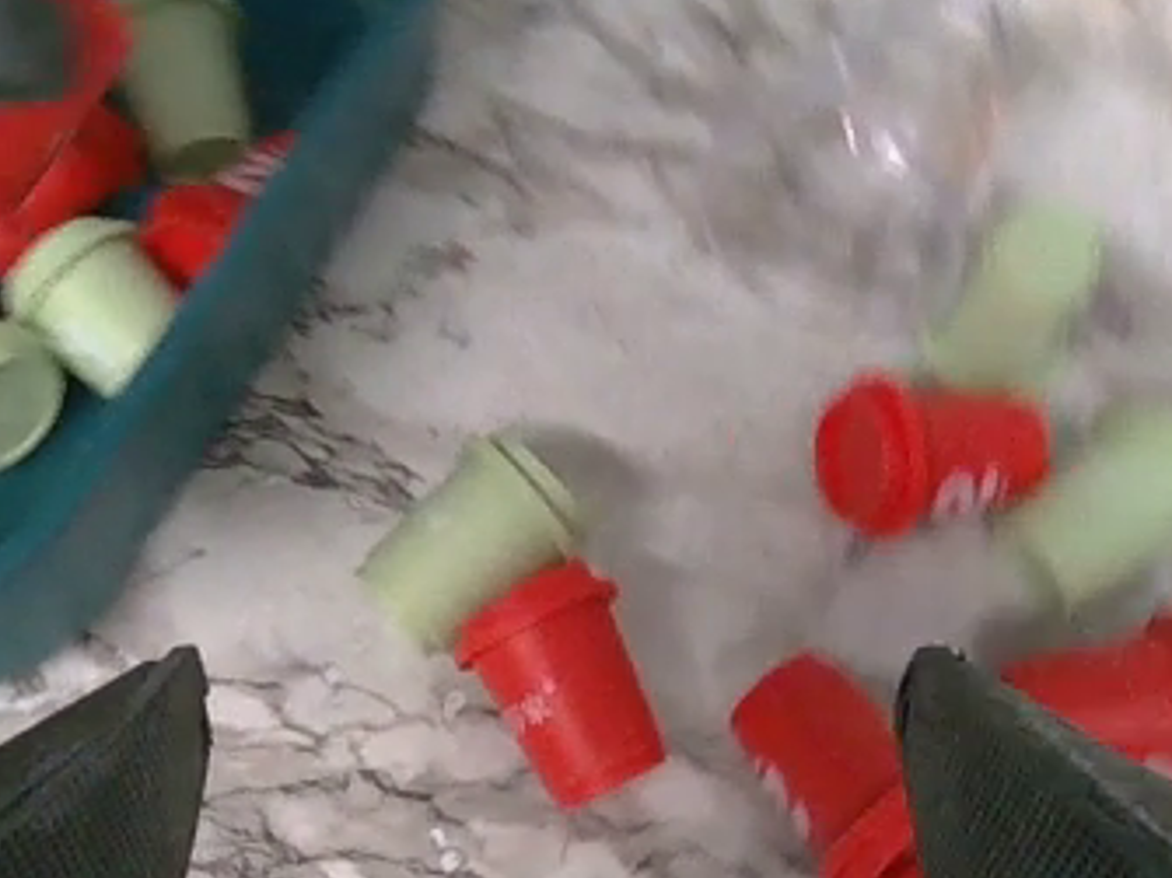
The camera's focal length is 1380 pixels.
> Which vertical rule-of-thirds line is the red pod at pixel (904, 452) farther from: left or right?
left
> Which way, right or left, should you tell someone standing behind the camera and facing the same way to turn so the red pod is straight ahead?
right
